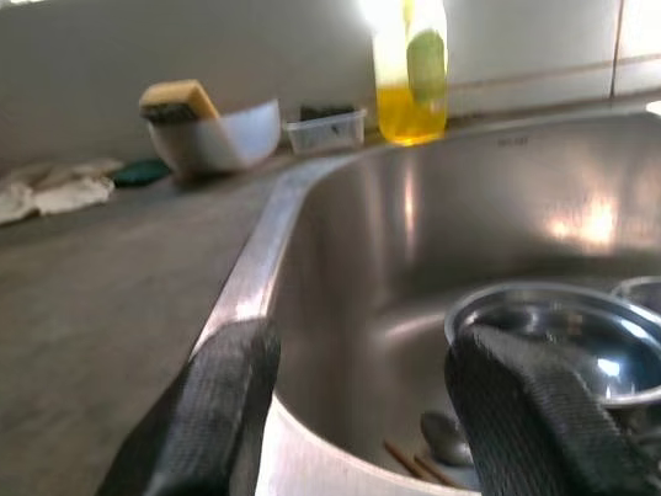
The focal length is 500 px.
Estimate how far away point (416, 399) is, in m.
0.45
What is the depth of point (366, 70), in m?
0.55
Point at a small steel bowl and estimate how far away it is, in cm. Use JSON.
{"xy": [636, 362], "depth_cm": 37.3}
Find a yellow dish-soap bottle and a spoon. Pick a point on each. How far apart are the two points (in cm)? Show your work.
Yellow dish-soap bottle: pixel (409, 40), depth ≈ 46.8 cm
Spoon: pixel (442, 431), depth ≈ 40.9 cm
Gap across the image ≈ 35.1 cm
Depth gap = 46.8 - 40.9 = 5.9 cm
Straight-line distance = √(gap across the image² + depth gap²) = √(35.1² + 5.9²) = 35.6 cm
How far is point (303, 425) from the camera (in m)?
0.16
